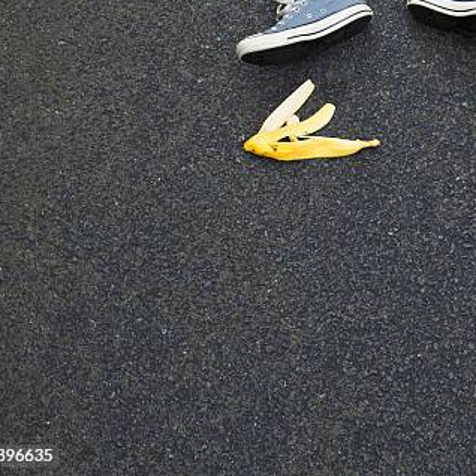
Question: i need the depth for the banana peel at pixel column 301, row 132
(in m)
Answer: 2.234 m from the camera.

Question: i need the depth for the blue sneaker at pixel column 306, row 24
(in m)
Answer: 2.189 m from the camera.

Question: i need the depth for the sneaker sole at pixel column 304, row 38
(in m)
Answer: 2.180 m from the camera.

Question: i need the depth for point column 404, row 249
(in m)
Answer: 2.210 m from the camera.

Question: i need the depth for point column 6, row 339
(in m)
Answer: 2.199 m from the camera.

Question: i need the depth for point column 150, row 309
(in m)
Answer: 2.199 m from the camera.

